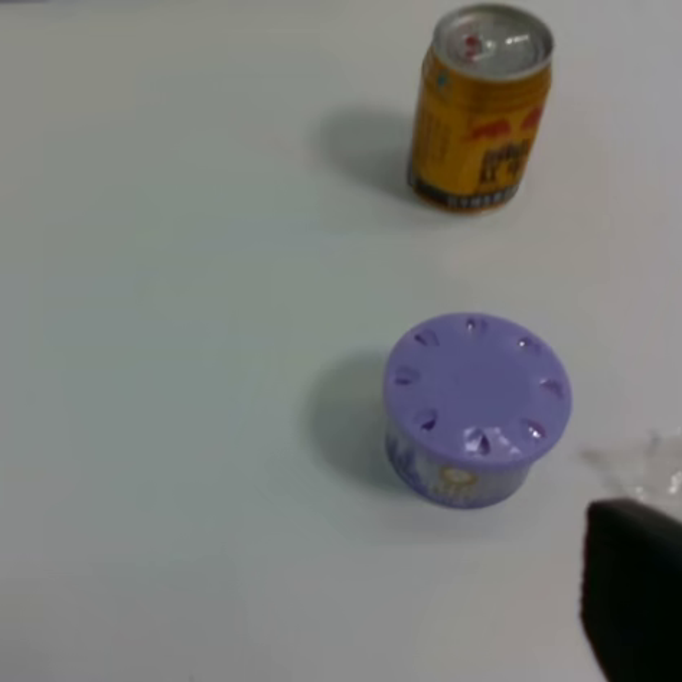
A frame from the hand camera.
Query: what is distance of the purple container to the camera
In meters, please. Leave out the unit.
Result: 0.365
Query: Does the purple container stretch wider than 0.039 m? True or false?
Result: True.
